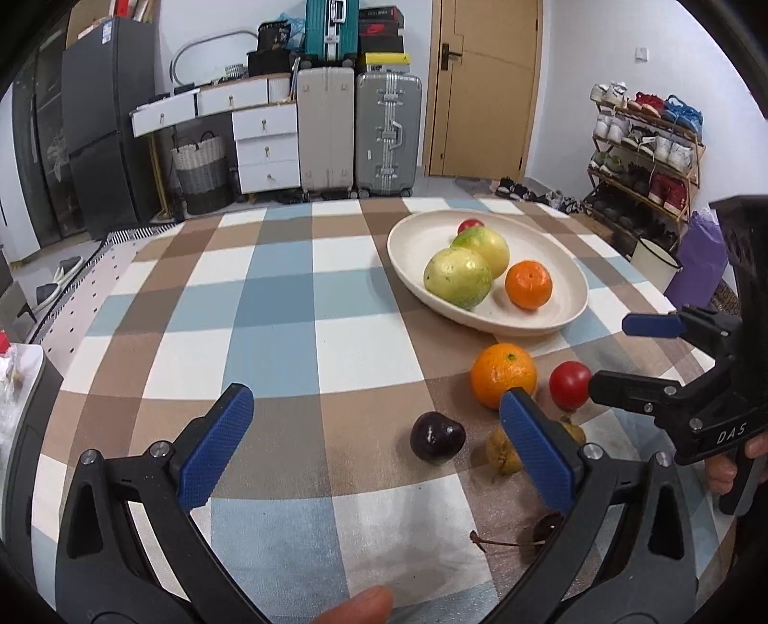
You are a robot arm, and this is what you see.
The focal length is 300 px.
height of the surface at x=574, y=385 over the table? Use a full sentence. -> The surface at x=574, y=385 is 2.4 centimeters above the table.
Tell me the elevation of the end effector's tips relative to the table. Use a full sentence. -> The fingertips are 4.2 centimeters off the table.
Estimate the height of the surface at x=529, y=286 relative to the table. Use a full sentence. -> The surface at x=529, y=286 is 2.9 centimeters above the table.
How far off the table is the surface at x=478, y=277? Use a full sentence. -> The surface at x=478, y=277 is 4.1 centimeters above the table.
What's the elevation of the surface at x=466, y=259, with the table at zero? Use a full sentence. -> Measured up from the table, the surface at x=466, y=259 is at 4.9 centimeters.
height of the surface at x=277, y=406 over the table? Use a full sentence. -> The surface at x=277, y=406 is 0.0 centimeters above the table.
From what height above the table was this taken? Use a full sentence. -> The lens's height over the table is 15.3 centimeters.
